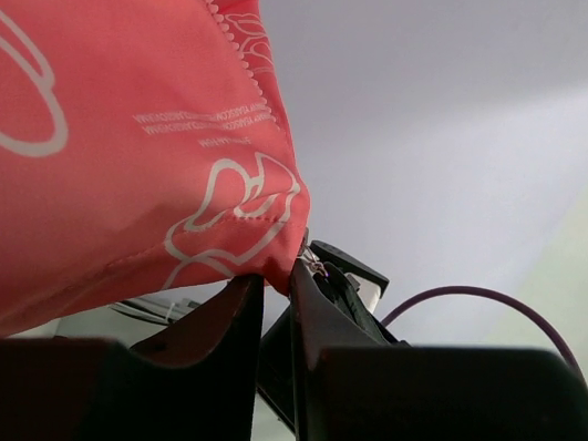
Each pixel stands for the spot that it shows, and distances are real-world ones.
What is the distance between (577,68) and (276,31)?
0.541 m

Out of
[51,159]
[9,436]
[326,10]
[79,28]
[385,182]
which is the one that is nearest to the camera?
[9,436]

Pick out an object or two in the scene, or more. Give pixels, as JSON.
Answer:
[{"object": "zipper teeth", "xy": [222, 21]}]

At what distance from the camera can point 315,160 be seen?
0.769 m

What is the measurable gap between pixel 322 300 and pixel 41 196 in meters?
0.067

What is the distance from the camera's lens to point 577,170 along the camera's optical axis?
2.724 feet

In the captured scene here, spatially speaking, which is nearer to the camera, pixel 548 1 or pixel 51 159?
pixel 51 159

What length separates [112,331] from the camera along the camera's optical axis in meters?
0.873

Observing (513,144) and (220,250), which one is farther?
(513,144)

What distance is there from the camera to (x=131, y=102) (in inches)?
4.76

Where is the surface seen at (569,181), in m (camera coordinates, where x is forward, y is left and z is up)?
(0.837, -0.538, 0.077)

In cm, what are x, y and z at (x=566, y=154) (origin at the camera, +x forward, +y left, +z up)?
(81.7, -51.9, 12.6)

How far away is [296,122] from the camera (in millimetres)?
743

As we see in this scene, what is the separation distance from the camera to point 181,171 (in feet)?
0.393

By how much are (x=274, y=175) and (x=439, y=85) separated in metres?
0.690

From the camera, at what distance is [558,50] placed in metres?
0.747

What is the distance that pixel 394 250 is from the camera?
2.775 ft

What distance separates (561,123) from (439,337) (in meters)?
0.484
